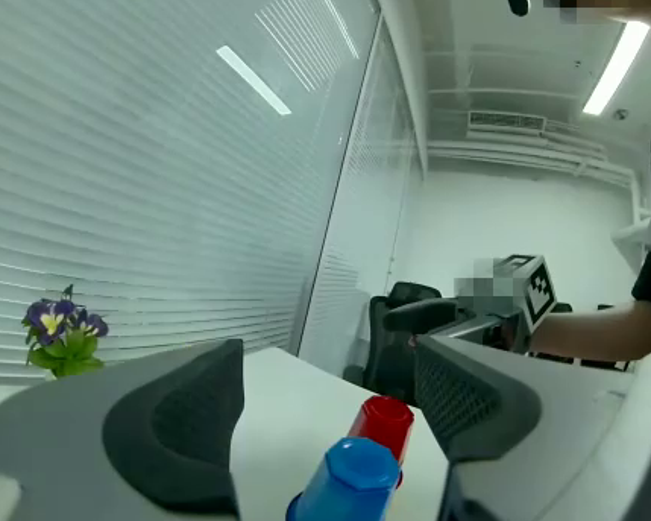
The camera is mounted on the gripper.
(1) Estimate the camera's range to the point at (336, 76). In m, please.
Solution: The camera is 0.606 metres from the point at (336, 76).
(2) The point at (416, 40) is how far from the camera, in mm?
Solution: Around 1375 millimetres.
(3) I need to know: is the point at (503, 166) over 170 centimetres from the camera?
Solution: Yes.
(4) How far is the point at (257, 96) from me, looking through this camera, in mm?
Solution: Maybe 403 millimetres.
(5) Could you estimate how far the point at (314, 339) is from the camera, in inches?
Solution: Depth: 34.3 inches.
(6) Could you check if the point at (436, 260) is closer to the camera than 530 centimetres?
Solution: Yes.
